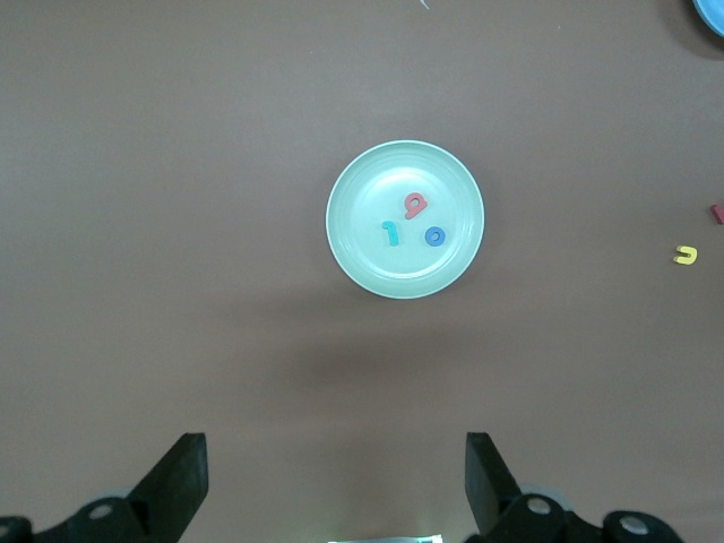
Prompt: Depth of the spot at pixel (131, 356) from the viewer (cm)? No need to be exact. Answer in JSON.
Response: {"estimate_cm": 61}

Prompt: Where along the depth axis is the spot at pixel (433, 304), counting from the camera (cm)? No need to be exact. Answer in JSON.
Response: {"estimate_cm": 59}

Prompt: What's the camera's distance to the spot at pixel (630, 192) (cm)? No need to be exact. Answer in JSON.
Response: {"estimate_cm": 57}

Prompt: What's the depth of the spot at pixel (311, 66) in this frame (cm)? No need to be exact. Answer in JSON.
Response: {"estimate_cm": 54}

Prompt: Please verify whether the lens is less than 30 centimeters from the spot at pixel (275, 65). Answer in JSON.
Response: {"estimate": false}

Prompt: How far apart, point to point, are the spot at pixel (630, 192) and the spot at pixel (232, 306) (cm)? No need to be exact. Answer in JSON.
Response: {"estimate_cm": 55}

